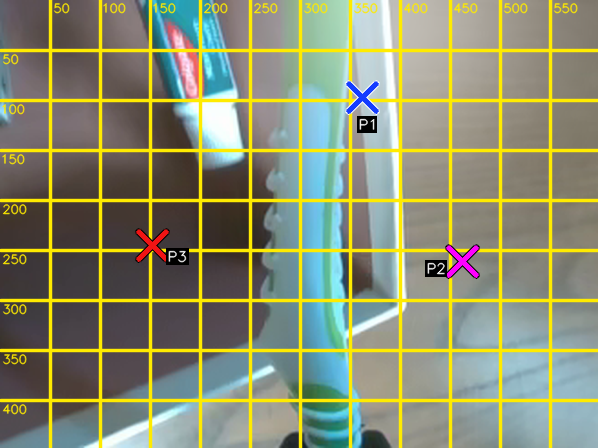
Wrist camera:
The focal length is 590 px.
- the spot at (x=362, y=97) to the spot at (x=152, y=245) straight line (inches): 3.9
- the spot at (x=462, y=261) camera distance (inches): 12.0
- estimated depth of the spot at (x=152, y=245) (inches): 8.3
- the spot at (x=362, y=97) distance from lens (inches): 5.9
